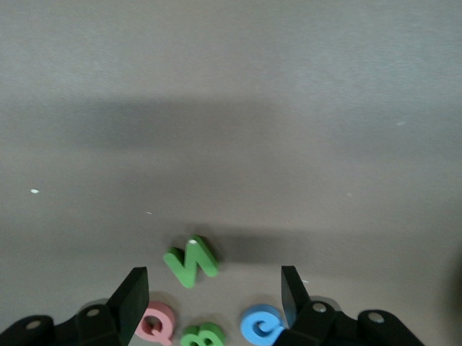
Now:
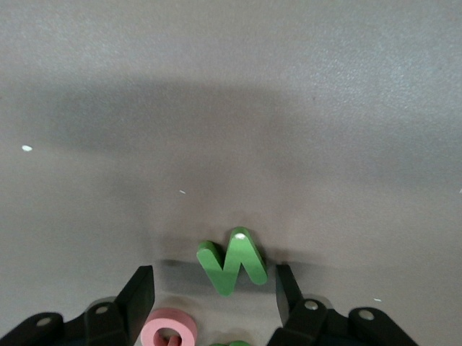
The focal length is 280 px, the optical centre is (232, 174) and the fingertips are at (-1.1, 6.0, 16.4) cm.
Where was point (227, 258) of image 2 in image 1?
[186, 258]
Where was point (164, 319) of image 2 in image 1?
[147, 309]
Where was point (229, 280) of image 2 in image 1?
[190, 275]
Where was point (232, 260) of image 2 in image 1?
[189, 260]
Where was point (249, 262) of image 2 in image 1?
[202, 261]
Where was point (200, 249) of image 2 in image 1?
[165, 253]
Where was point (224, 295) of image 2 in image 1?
[188, 287]
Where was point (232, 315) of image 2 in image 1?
[198, 301]
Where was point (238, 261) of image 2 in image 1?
[194, 260]
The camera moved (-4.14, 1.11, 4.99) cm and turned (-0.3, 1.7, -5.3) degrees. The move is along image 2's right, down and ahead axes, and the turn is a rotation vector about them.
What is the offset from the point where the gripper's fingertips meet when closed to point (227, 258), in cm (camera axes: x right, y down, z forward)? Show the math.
In image 1: (186, 258)
Lens distortion: small
Without the rotation = (186, 258) rotated by (0.3, -1.7, 5.3) degrees = (170, 252)
Parallax in x = 170 - 227 = -57 px
Pixels from centre = 170 - 232 = -62 px
Depth = (focal length * move right - pixels from centre * move ahead) / parallax = (280 * (-4.14) - (-62) * 4.99) / (-57) = (-1159.2 - (-309.38)) / (-57) = -849.82 / (-57) = 14.9 cm
Right of the camera = (x - centre x) * depth / focal length = (227 - 232) * 14.9 / 280 = -0.3 cm
Down from the camera = (y - centre y) * depth / focal length = (258 - 174) * 14.9 / 280 = 4.5 cm
From the fingertips = (right, down, depth) - fingertips = (-0.3, 4.5, 14.9) - (-1.1, 6.0, 16.4) = (0.8, -1.5, -1.5) cm
If I closed now, would that point be between the fingertips? maybe
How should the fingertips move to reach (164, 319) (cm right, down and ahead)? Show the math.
In image 1: (147, 309)
Lens distortion: small
Without the rotation = (147, 309) rotated by (0.3, -1.7, 5.3) degrees = (126, 300)
Parallax in x = 126 - 164 = -38 px
Pixels from centre = 126 - 232 = -106 px
Depth = (focal length * move right - pixels from centre * move ahead) / parallax = (280 * (-4.14) - (-106) * 4.99) / (-38) = (-1159.2 - (-528.94)) / (-38) = -630.26 / (-38) = 16.6 cm
Right of the camera = (x - centre x) * depth / focal length = (164 - 232) * 16.6 / 280 = -4.0 cm
Down from the camera = (y - centre y) * depth / focal length = (319 - 174) * 16.6 / 280 = 8.6 cm
From the fingertips = (right, down, depth) - fingertips = (-4.0, 8.6, 16.6) - (-1.1, 6.0, 16.4) = (-2.9, 2.6, 0.2) cm
If I closed now, would that point be between the fingertips? no
